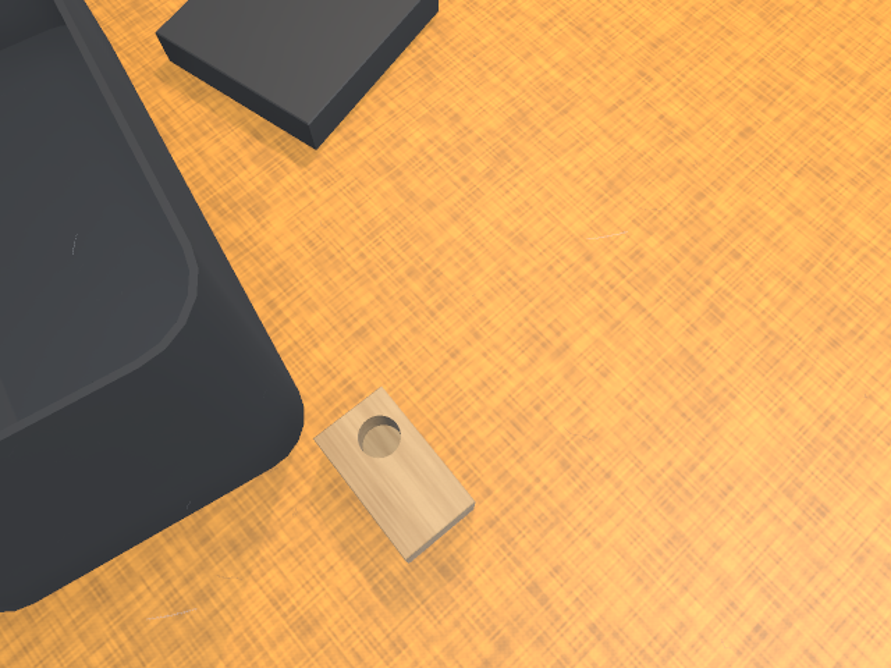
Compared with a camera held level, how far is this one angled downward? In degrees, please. 70
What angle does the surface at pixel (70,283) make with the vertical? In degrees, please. 90
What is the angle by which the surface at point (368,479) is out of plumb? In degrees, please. 90
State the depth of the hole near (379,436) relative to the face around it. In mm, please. 22
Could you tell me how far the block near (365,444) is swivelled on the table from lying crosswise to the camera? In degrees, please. 51
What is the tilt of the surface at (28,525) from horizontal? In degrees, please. 90
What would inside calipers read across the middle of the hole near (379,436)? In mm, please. 22
